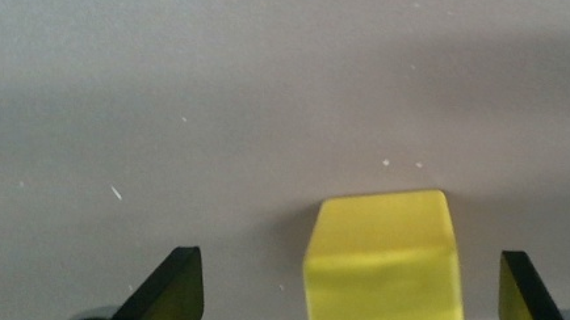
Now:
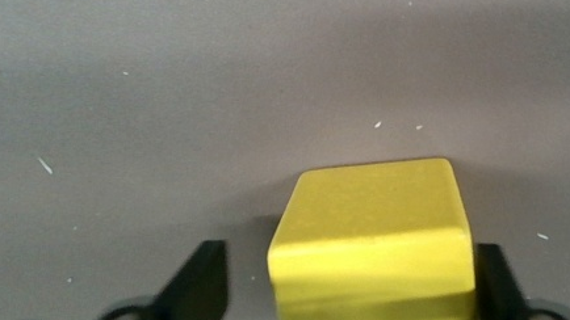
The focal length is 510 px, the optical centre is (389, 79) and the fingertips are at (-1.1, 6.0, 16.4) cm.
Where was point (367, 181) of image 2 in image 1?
[377, 208]
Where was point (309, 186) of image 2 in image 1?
[330, 212]
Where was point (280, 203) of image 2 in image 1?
[306, 226]
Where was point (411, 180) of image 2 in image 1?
[412, 208]
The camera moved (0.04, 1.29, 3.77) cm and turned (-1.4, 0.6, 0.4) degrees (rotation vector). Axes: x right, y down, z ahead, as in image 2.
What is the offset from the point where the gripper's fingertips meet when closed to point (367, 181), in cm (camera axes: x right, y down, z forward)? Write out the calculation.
In image 1: (377, 208)
Lens distortion: small
Corrected for the turn = (377, 208) rotated by (1.4, -0.6, -0.4) degrees = (373, 195)
Shift in y = 195 - 181 = 14 px
Pixels from centre = 195 - 79 = 116 px
Depth = (focal length × move down - pixels from centre × move ahead) / shift = (510 × 1.29 - 116 × 3.77) / 14 = (657.9 - 437.32) / 14 = 220.58 / 14 = 15.8 cm
Right of the camera = (x - centre x) × depth / focal length = (367 - 389) × 15.8 / 510 = -0.7 cm
Down from the camera = (y - centre y) × depth / focal length = (181 - 79) × 15.8 / 510 = 3.2 cm
Offset = (right, down, depth) - fingertips = (-0.7, 3.2, 15.8) - (-1.1, 6.0, 16.4) = (0.4, -2.8, -0.6) cm
If I closed now, would that point be between the fingertips? no
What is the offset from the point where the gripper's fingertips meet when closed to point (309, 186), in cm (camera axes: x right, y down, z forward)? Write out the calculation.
In image 1: (330, 212)
Lens distortion: small
Corrected for the turn = (330, 212) rotated by (1.4, -0.6, -0.4) degrees = (326, 199)
Shift in x = 326 - 309 = 17 px
Pixels from centre = 326 - 389 = -63 px
Depth = (focal length × move right - pixels from centre × move ahead) / shift = (510 × 0.04 - (-63) × 3.77) / 17 = (20.4 - (-237.51)) / 17 = 257.91 / 17 = 15.2 cm
Right of the camera = (x - centre x) × depth / focal length = (309 - 389) × 15.2 / 510 = -2.4 cm
Down from the camera = (y - centre y) × depth / focal length = (186 - 79) × 15.2 / 510 = 3.2 cm
Offset = (right, down, depth) - fingertips = (-2.4, 3.2, 15.2) - (-1.1, 6.0, 16.4) = (-1.3, -2.8, -1.2) cm
If I closed now, would that point be between the fingertips? no
